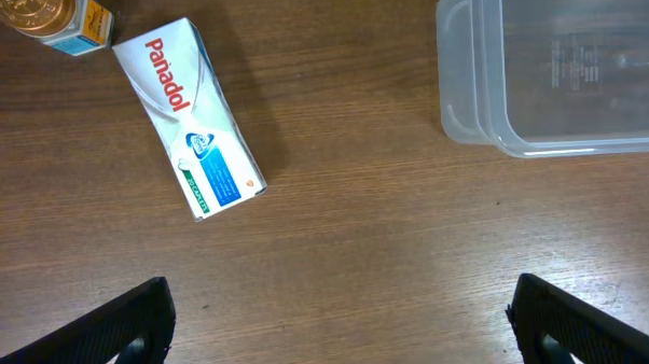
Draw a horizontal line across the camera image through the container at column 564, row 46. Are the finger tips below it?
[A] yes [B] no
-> A
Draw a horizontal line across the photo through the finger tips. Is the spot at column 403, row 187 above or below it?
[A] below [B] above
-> B
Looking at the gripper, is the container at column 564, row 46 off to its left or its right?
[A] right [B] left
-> A
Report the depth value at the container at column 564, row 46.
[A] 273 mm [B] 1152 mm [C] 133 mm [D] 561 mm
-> A
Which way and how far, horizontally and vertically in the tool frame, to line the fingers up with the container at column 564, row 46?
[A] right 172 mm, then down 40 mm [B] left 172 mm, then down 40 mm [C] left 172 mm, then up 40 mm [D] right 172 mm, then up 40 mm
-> D
